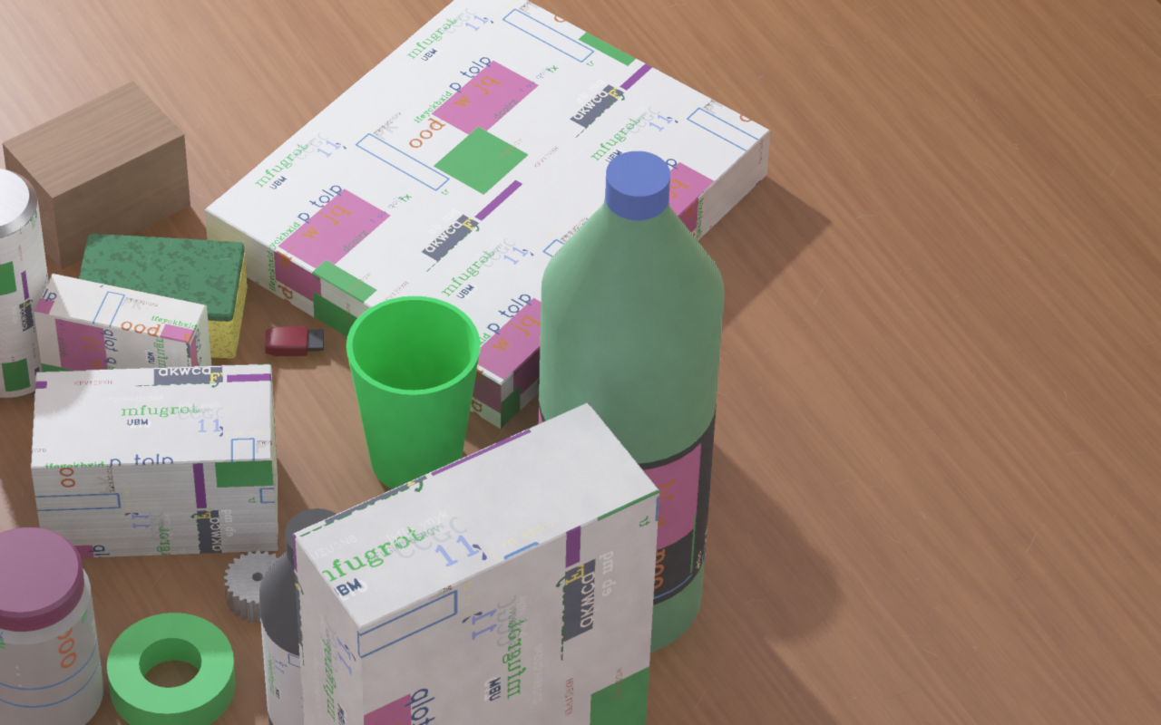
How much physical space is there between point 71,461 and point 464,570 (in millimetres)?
303

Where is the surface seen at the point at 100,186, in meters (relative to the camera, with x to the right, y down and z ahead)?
(-0.270, -0.099, 1.993)

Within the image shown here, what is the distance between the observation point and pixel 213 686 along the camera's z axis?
1.798 metres

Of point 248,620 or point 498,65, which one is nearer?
point 248,620

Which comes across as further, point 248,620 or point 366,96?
point 366,96

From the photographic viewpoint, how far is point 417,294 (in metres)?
1.957

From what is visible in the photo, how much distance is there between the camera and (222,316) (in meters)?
1.946

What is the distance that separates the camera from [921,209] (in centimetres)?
206.3

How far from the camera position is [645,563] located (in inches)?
66.00

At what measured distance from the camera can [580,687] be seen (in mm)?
1720

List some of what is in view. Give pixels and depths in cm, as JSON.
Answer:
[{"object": "plug", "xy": [293, 341], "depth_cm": 197.2}, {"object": "block", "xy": [102, 170], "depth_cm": 198.9}]

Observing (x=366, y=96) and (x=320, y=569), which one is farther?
(x=366, y=96)

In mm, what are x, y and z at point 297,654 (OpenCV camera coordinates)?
(-138, 142, 1723)

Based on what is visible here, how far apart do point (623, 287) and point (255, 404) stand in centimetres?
27.8

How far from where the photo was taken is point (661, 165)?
1642 millimetres

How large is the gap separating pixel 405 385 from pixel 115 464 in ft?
0.587

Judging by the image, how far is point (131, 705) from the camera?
1790 millimetres

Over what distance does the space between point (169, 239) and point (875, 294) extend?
15.80 inches
